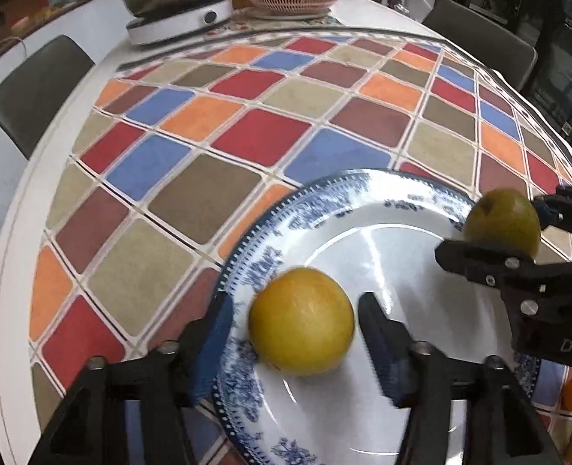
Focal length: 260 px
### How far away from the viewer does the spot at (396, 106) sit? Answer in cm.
24.2 cm

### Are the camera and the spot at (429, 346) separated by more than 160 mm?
no

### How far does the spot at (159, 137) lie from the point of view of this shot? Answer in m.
0.226 m

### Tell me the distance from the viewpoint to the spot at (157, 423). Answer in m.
0.046 m

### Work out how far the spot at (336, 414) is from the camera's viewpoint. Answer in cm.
11.0 cm

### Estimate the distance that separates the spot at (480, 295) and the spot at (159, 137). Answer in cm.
30.0 cm

